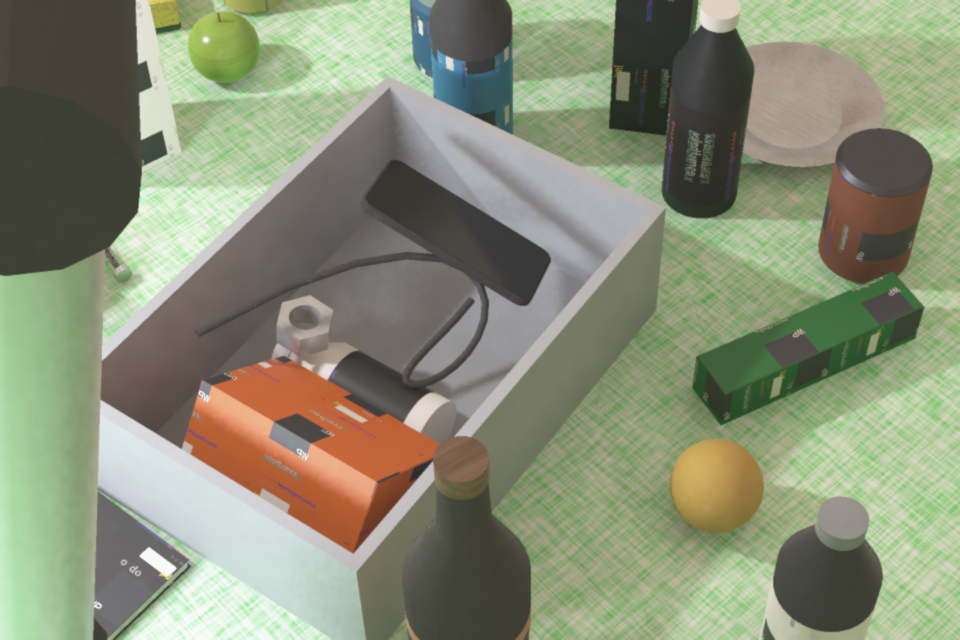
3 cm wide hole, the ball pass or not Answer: no
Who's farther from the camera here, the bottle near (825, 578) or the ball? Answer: ball
